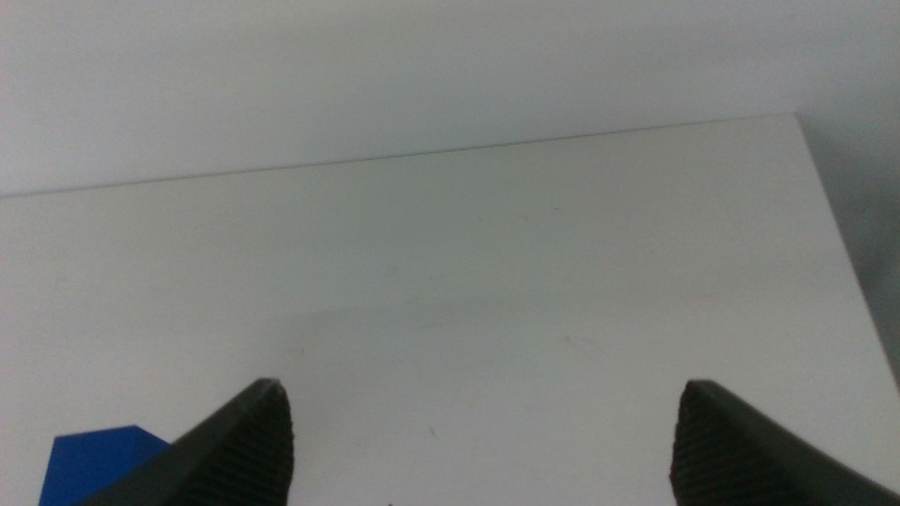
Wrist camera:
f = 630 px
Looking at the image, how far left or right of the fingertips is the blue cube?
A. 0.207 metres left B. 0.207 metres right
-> A. 0.207 metres left
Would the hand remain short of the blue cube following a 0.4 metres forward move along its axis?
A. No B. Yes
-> A. No
